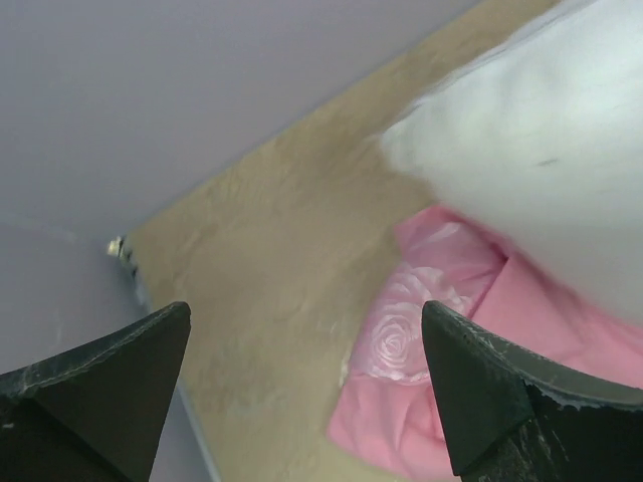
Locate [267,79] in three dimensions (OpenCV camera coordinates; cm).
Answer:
(-7.4, -20.7, 48.9)

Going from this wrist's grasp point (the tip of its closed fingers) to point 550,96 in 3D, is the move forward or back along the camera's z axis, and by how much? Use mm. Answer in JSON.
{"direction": "forward", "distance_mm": 53}

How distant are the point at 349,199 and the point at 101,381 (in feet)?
1.502

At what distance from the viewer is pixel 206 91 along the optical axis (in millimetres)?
458

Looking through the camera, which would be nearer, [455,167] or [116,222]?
[455,167]

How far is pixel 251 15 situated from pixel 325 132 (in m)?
0.192

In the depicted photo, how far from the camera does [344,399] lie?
465 millimetres

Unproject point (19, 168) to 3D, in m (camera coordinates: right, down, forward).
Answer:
(-0.333, -0.083, 0.419)

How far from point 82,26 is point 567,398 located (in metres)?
0.429

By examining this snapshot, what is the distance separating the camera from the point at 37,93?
1.197 ft

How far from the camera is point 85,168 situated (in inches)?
18.21

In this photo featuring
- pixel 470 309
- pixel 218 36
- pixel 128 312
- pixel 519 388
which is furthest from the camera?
pixel 128 312

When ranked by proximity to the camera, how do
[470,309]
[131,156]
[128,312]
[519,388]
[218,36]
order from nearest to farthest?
[519,388]
[470,309]
[218,36]
[131,156]
[128,312]

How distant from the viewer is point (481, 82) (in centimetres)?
22.7

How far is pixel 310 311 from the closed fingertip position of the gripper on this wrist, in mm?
359

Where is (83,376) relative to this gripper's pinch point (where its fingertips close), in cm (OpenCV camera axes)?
(-4.3, 0.3, -6.7)

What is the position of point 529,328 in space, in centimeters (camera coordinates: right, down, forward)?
(18.3, 7.6, 34.9)

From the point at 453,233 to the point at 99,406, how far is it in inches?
14.23

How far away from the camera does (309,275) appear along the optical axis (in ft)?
1.688

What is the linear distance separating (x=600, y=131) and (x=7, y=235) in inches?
22.37

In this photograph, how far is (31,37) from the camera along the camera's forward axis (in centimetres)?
32.6

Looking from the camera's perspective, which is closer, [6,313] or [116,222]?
[6,313]

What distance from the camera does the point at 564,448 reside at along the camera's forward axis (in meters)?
0.062

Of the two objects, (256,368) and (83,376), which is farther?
(256,368)

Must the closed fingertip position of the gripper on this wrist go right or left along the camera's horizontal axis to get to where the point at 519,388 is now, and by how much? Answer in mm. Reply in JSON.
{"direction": "right", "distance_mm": 46}

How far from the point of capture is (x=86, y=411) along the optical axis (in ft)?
0.272

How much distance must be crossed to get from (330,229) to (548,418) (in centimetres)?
46.2
